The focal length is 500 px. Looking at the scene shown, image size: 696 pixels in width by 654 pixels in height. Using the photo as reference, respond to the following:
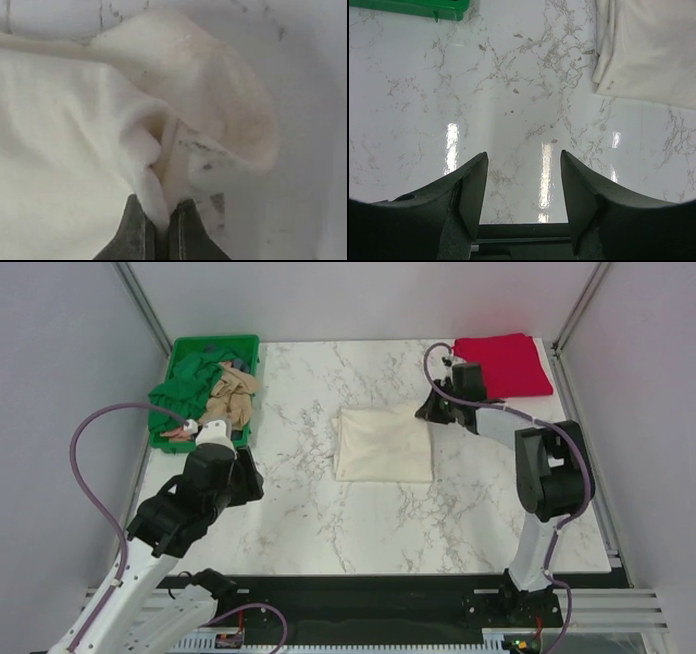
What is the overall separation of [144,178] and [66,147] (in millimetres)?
68

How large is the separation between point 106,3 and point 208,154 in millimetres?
88

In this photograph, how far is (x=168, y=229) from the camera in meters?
0.12

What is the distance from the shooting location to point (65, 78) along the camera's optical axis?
0.18 meters

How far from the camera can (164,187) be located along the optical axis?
135mm

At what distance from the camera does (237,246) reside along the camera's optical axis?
182mm

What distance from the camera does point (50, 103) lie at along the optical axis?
0.19 metres

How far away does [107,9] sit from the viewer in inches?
7.87

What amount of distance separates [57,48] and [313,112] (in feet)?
0.36

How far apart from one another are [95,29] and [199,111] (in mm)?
71

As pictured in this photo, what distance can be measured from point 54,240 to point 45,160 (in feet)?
0.11

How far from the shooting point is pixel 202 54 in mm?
165

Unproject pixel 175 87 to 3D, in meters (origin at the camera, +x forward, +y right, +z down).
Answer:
(0.165, 0.001, -0.014)

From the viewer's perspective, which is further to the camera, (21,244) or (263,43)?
(21,244)

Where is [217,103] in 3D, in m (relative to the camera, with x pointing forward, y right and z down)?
(0.162, 0.014, -0.008)

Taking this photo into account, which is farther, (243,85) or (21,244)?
(21,244)

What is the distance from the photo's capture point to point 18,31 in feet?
0.74

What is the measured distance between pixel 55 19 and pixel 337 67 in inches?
4.72

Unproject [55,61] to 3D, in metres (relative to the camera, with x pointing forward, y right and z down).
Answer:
(0.190, -0.045, -0.026)

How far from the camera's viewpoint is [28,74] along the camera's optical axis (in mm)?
196
